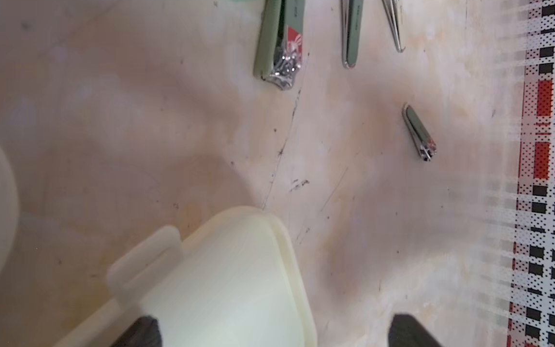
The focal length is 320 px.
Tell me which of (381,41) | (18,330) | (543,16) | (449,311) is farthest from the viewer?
(543,16)

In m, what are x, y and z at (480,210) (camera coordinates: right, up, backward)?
(0.263, -0.043, -0.433)

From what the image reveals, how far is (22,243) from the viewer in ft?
0.303

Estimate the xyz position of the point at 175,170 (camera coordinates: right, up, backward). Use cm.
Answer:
(-3.9, 0.1, -12.3)

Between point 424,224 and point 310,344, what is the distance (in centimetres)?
17.7

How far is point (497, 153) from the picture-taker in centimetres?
48.6

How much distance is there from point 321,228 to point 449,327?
0.899 ft

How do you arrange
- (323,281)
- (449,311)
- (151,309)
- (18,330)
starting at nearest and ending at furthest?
1. (18,330)
2. (151,309)
3. (323,281)
4. (449,311)

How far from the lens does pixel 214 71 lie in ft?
0.427

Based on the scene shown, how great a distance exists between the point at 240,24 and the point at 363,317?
19.7cm

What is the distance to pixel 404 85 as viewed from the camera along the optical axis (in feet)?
0.844

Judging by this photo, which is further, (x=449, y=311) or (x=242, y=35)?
(x=449, y=311)

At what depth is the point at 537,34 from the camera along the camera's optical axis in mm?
654

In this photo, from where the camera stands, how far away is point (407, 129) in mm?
267

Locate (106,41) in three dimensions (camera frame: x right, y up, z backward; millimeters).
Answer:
(-55, 40, -101)

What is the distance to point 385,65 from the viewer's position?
0.233 metres

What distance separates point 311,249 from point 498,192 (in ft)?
1.441

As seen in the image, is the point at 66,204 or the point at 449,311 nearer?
the point at 66,204

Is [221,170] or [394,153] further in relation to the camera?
[394,153]

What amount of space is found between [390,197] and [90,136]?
8.36 inches

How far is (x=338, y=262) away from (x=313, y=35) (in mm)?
128

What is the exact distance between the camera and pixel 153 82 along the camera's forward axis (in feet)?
0.369

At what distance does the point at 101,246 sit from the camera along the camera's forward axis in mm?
107
